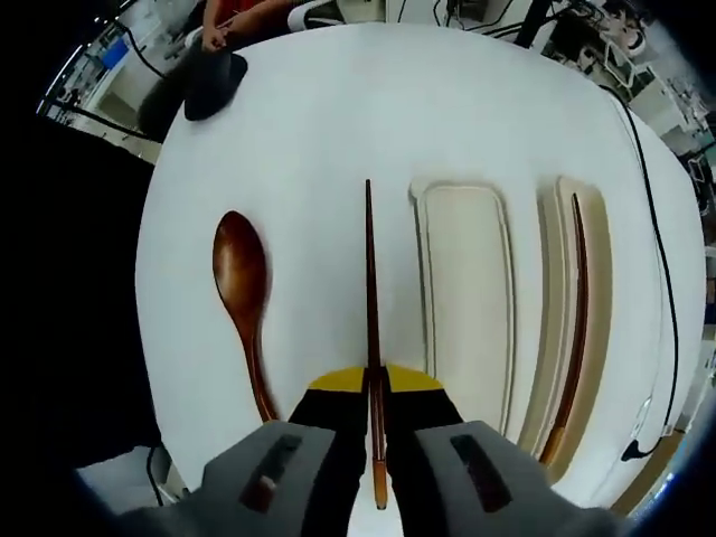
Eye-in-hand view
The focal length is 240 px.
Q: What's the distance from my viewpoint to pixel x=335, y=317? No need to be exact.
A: It's roughly 5 inches from the lens.
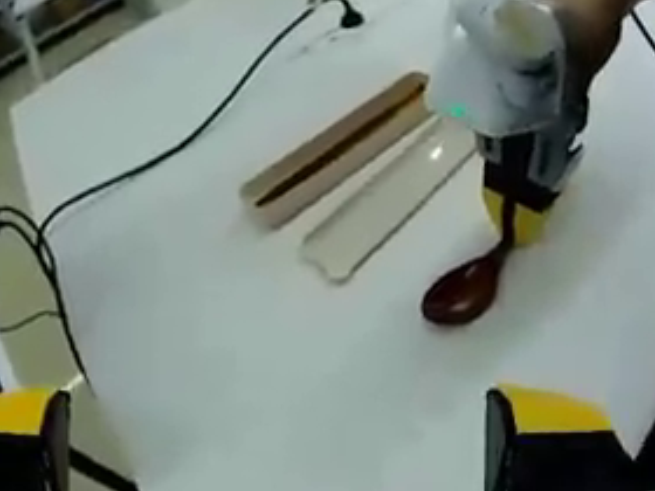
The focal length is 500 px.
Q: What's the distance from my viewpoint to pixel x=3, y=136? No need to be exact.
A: It's roughly 117 inches from the lens.
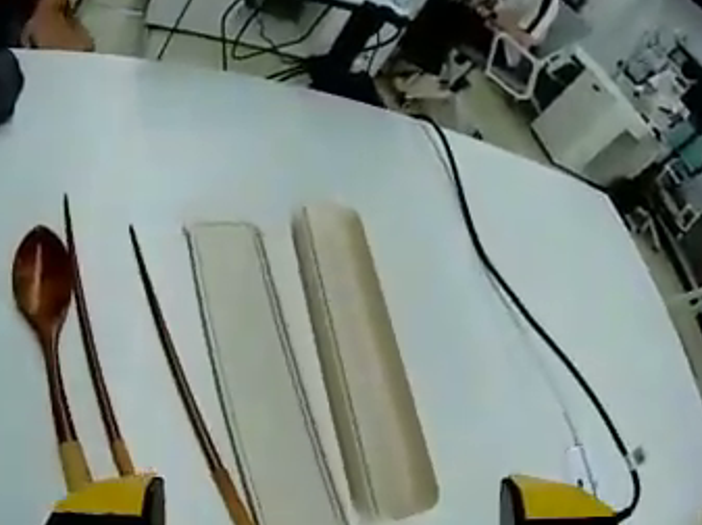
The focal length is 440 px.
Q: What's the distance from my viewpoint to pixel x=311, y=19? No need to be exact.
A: It's roughly 81 inches from the lens.
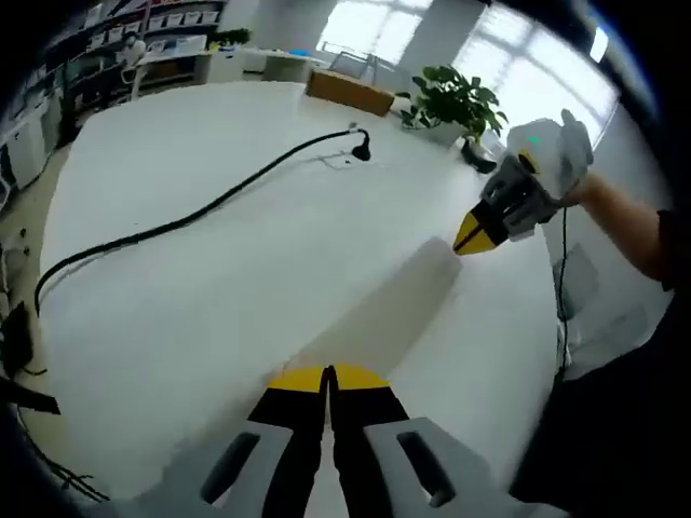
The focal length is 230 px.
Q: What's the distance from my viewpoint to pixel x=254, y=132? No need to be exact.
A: It's roughly 14 inches from the lens.
